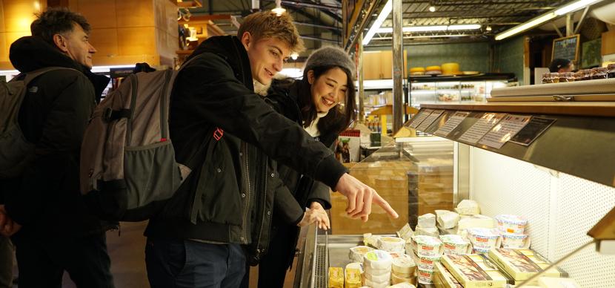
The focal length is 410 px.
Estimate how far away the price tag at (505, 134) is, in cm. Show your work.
Opposite edges: (478, 143), (531, 116)
Physical size ~ 14.8 cm
Size in pixels = sqrt((531 - 478)**2 + (143 - 116)**2) = 59 px
Depth = focal length * physical size / size in pixels = 410 * 14.8 / 59 = 102.8 cm
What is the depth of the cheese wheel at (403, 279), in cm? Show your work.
Opposite edges: (391, 279), (415, 279)
Physical size ~ 11.4 cm
Size in pixels = 415 - 391 = 24 px
Depth = focal length * physical size / size in pixels = 410 * 11.4 / 24 = 194.8 cm
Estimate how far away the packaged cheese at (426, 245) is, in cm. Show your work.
Opposite edges: (412, 243), (441, 243)
Physical size ~ 13.7 cm
Size in pixels = 441 - 412 = 29 px
Depth = focal length * physical size / size in pixels = 410 * 13.7 / 29 = 193.7 cm
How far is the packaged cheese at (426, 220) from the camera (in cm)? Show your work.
Opposite edges: (417, 220), (436, 220)
Physical size ~ 10.8 cm
Size in pixels = 436 - 417 = 19 px
Depth = focal length * physical size / size in pixels = 410 * 10.8 / 19 = 233.1 cm
